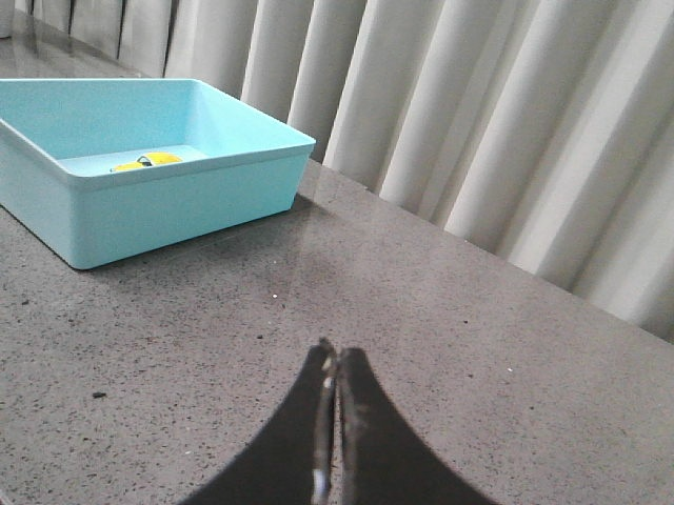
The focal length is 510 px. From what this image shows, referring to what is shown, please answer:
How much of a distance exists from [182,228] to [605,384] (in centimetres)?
46.9

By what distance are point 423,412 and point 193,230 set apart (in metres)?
0.31

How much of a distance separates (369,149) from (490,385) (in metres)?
0.46

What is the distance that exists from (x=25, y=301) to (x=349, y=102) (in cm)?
53.3

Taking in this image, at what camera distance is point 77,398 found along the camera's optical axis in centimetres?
36.0

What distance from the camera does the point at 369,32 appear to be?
746 millimetres

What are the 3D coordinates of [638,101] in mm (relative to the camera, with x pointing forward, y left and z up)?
(603, -345, 162)

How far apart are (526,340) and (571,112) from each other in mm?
307

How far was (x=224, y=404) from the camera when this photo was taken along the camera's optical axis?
0.39 metres

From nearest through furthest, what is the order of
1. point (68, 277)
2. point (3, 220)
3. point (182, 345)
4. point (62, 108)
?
point (182, 345)
point (68, 277)
point (3, 220)
point (62, 108)

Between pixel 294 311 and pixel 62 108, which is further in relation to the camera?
pixel 62 108

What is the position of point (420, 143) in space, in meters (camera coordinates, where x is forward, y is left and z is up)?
(0.766, -0.118, 0.146)

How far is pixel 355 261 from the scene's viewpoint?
2.063ft

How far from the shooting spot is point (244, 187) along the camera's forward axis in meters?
0.59

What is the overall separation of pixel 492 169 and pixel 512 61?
14.1 cm

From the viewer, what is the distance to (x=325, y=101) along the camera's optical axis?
856 millimetres

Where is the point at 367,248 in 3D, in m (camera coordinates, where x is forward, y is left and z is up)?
(0.664, -0.033, -0.009)

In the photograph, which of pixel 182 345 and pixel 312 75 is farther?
pixel 312 75

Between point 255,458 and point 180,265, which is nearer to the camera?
point 255,458

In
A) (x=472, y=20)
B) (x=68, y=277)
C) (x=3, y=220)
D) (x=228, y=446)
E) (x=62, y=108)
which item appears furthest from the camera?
(x=472, y=20)

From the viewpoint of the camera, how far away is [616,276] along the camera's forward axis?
27.41 inches

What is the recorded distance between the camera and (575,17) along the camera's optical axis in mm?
612

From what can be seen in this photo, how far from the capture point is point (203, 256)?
21.70 inches
